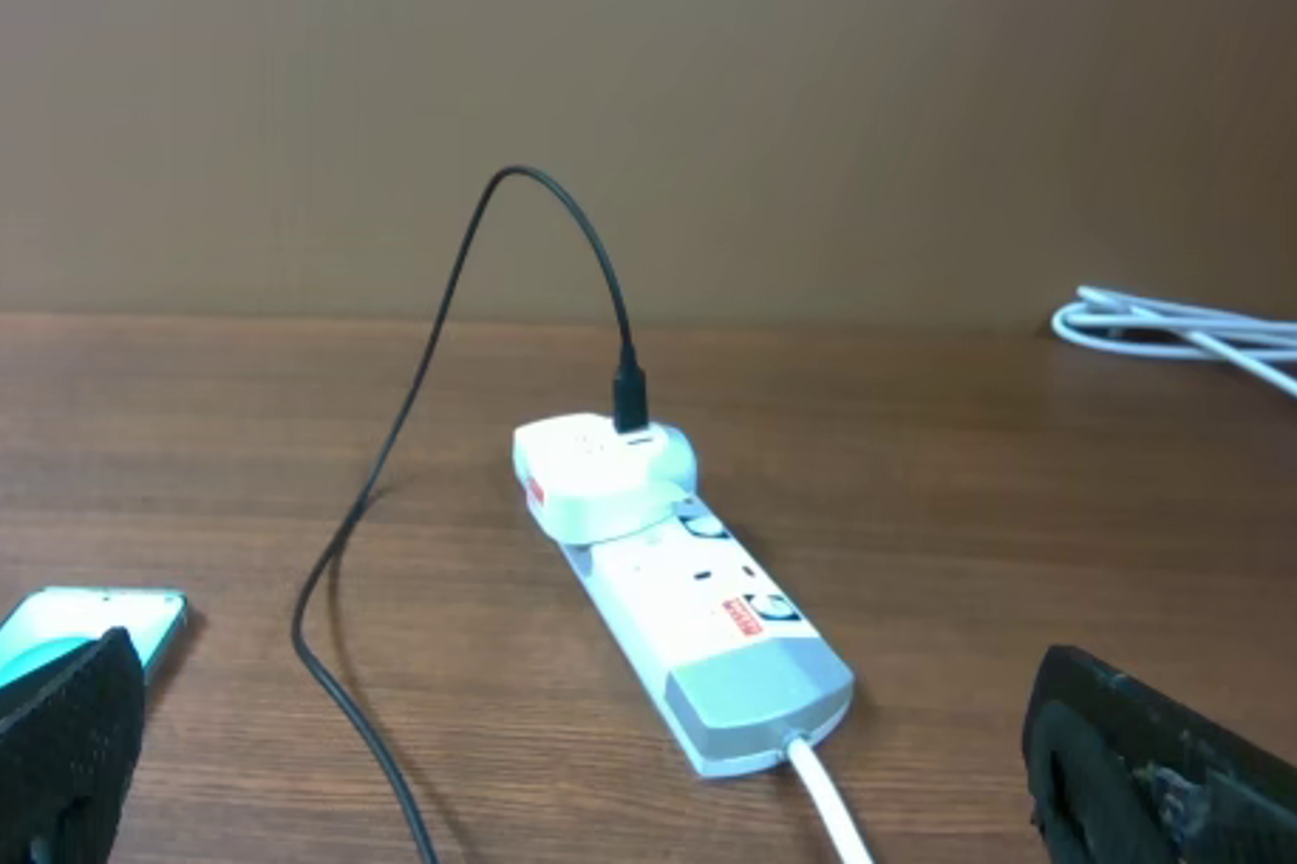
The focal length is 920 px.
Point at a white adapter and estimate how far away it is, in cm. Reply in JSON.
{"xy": [743, 675], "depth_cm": 31.6}
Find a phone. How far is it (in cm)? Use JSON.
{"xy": [63, 618], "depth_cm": 35.8}
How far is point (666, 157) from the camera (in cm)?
60.5
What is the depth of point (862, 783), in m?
0.305
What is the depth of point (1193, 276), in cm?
63.3
